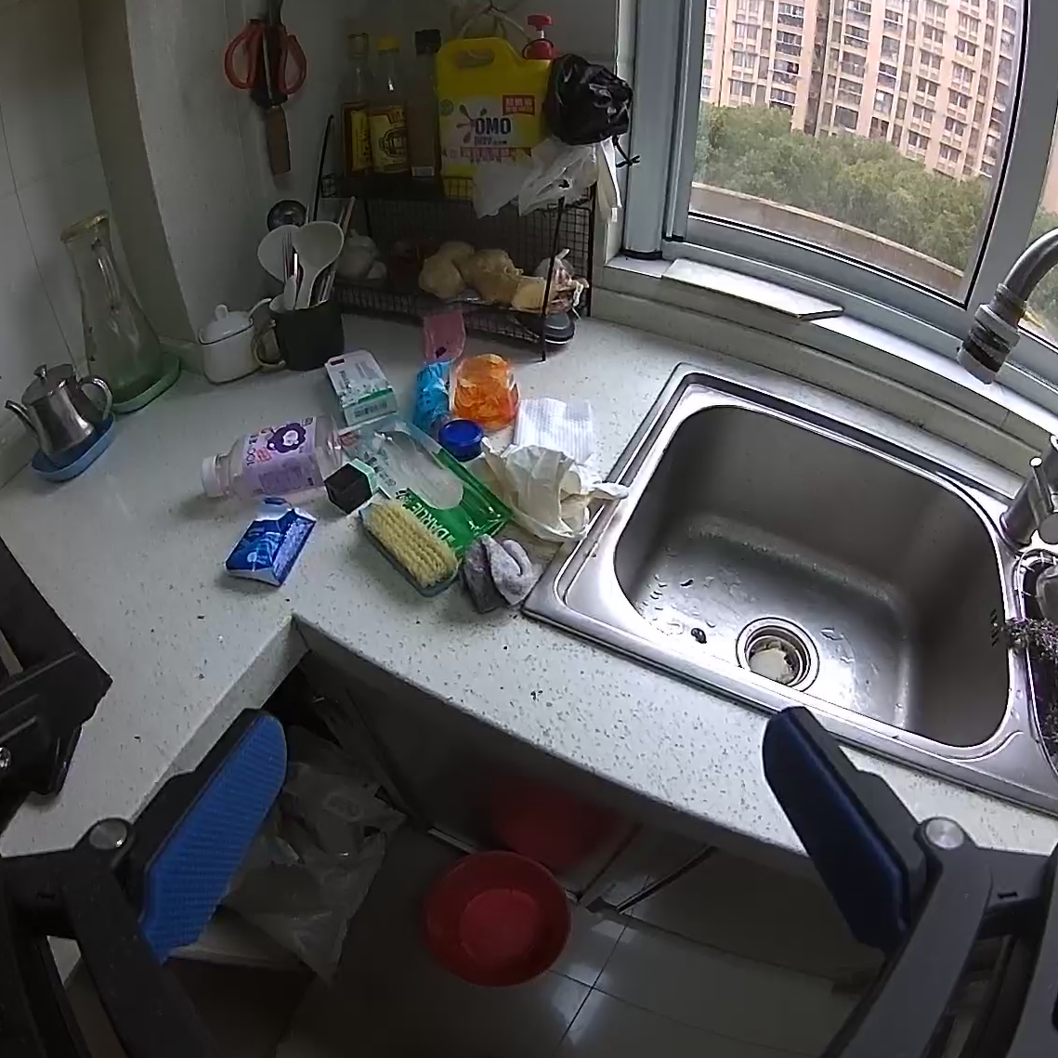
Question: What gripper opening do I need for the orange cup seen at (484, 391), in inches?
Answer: 2.6 inches or so.

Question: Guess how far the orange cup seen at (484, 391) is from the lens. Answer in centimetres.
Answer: Depth: 52.7 centimetres.

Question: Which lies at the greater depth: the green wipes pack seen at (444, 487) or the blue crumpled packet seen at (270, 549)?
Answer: the green wipes pack

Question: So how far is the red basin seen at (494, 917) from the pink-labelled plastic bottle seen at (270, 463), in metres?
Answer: The distance is about 0.869 metres.

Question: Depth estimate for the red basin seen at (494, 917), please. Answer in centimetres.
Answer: The camera is 87.0 centimetres from the red basin seen at (494, 917).

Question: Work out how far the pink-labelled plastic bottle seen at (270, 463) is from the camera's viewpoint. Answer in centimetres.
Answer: Approximately 46.1 centimetres.

